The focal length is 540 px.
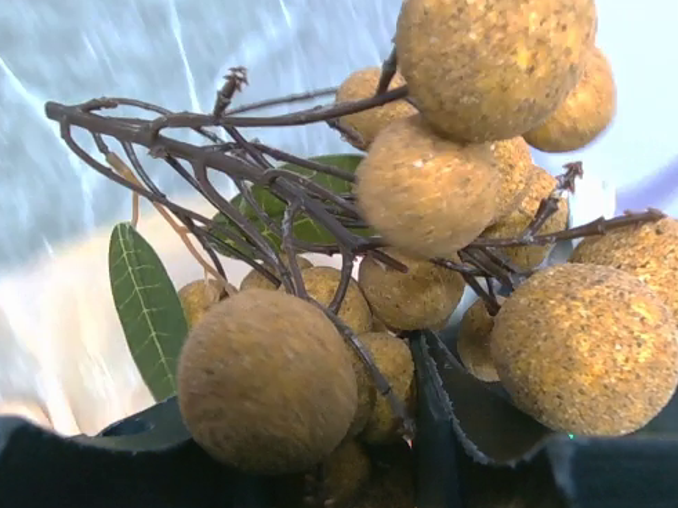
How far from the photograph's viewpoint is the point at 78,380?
0.346 metres

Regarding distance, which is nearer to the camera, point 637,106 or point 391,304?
point 391,304

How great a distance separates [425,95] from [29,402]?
0.334 meters

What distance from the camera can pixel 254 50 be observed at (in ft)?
1.712

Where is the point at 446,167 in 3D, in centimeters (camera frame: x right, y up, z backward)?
(1.8, 1.4, -8.9)

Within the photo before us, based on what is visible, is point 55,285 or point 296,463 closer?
point 296,463

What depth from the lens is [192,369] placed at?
7.0 centimetres

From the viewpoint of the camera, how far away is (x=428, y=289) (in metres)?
0.122

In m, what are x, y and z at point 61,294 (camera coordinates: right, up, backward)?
(-0.179, -0.026, -0.360)

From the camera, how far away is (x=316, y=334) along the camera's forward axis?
75mm

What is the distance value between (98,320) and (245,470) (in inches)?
12.90

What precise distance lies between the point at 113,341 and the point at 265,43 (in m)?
0.320

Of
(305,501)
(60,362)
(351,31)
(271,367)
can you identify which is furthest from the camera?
(351,31)

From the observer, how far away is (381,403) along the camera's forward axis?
10.9 cm

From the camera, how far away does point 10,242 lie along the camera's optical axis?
1.174 feet

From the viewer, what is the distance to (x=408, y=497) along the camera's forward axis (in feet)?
0.376

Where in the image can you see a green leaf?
[147,297]

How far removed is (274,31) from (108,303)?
1.051 ft
